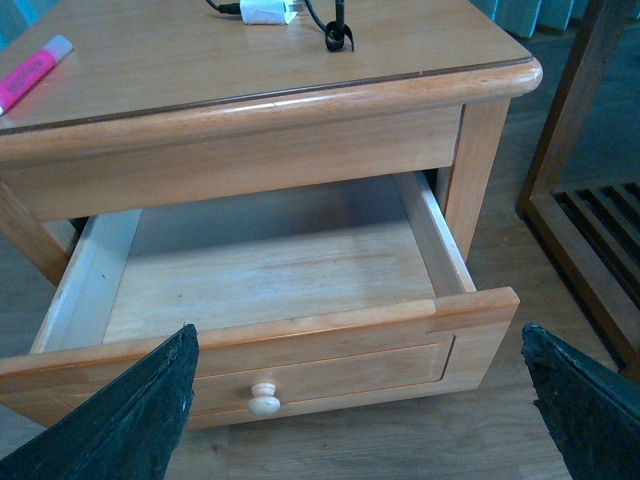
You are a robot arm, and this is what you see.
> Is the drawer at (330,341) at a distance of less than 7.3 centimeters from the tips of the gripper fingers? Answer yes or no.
No.
